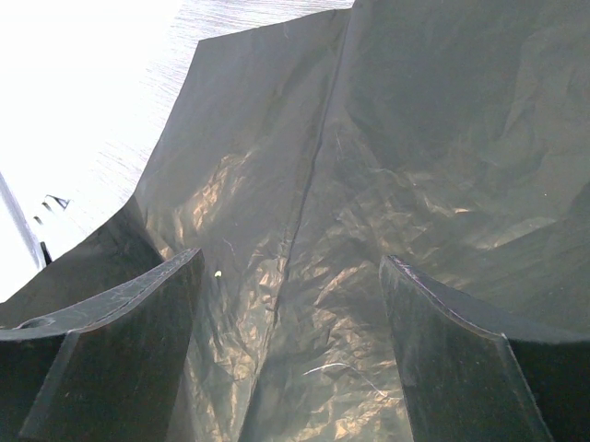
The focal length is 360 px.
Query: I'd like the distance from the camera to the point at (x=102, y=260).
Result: The point at (x=102, y=260) lies at roughly 41.1 centimetres from the camera.
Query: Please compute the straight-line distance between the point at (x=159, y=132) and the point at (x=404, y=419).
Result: A string stretched from the point at (x=159, y=132) to the point at (x=404, y=419) would measure 47.5 centimetres.
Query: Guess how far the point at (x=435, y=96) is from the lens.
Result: From the viewpoint of this photo, the point at (x=435, y=96) is 33.1 centimetres away.
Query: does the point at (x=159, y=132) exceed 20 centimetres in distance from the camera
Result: yes
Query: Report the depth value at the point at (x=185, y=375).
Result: The range from the camera to the point at (x=185, y=375) is 37.8 centimetres.
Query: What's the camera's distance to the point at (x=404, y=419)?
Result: The distance between the lens and the point at (x=404, y=419) is 26.5 centimetres.
